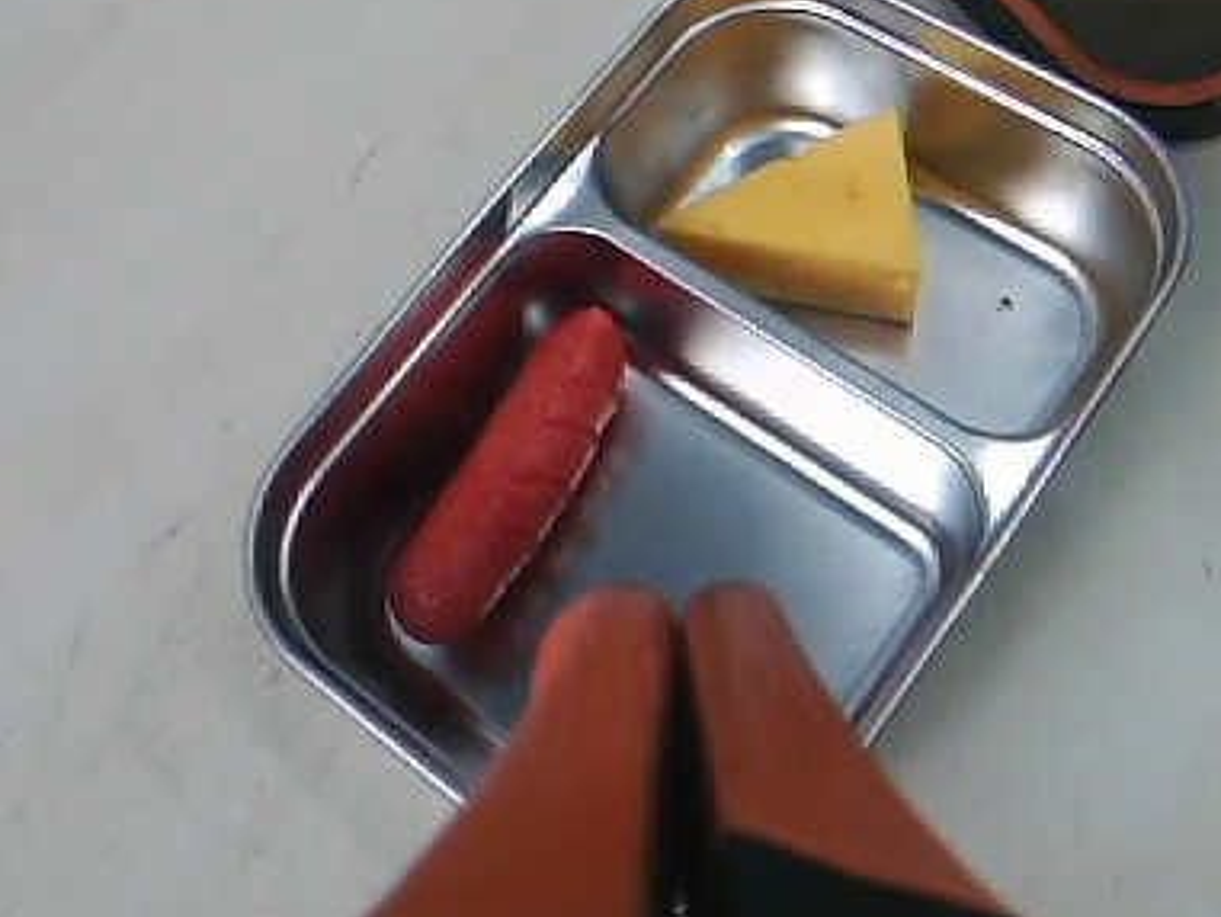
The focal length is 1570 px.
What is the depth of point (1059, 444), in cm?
35.6
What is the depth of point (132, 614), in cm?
42.7
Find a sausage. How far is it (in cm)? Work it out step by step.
Position in the image: (511, 476)
Endpoints: (411, 637), (619, 325)
Size in pixels = sqrt((619 - 411)^2 + (637 - 325)^2) = 375 px
Actual size: about 9.6 cm
Distance from the camera = focal length * actual size / size in pixels = 1570 * 9.6 / 375 = 40.2 cm
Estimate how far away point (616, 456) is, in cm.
42.6
